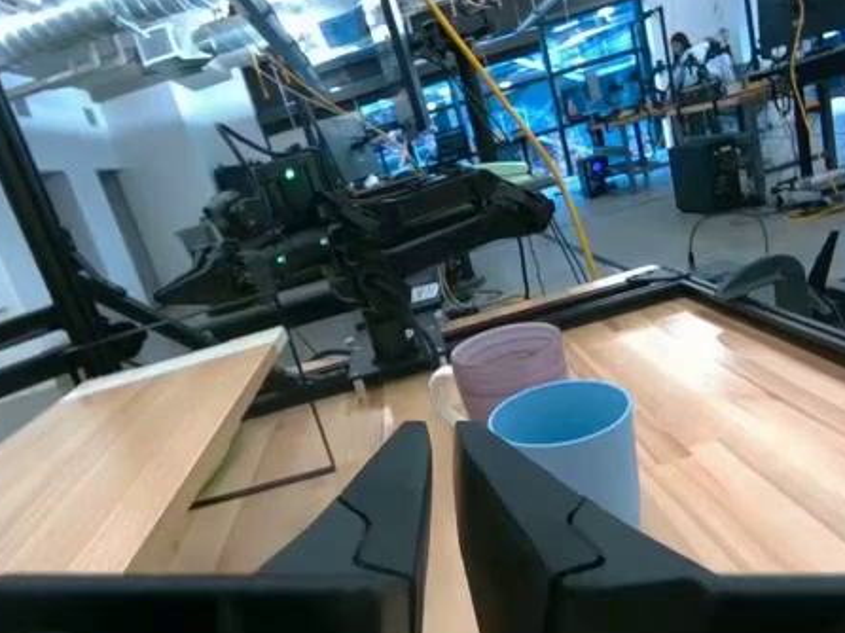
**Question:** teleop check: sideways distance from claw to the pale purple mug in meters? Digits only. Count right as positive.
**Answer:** 0.070

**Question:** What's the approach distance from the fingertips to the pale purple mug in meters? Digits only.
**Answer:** 0.305

